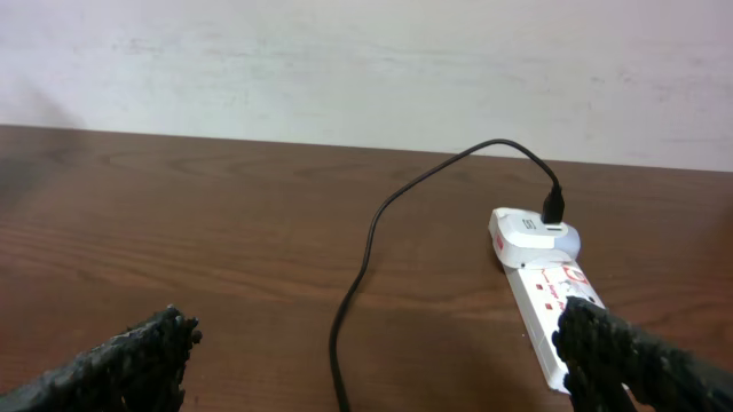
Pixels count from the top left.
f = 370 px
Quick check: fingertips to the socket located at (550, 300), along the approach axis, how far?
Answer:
Still 16.9 cm.
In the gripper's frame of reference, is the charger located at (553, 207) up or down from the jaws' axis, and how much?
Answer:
The gripper should go 7.0 cm down.
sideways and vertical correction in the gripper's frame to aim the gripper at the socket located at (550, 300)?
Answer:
It's 15.0 cm to the right and 12.3 cm down.
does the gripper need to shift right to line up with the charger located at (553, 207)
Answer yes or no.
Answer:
yes
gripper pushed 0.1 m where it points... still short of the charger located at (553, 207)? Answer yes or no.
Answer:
yes
